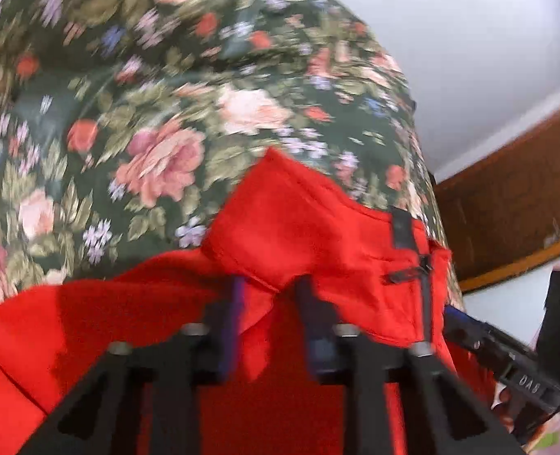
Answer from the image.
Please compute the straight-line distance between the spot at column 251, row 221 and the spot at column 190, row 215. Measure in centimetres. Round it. 5 cm
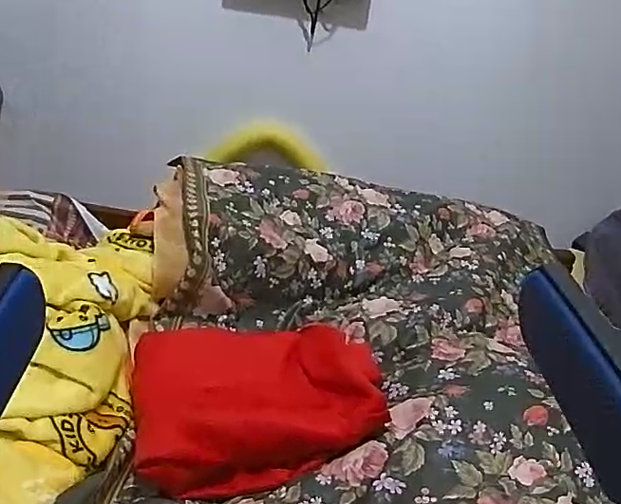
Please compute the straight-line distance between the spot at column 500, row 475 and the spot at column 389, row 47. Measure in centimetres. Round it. 135 cm
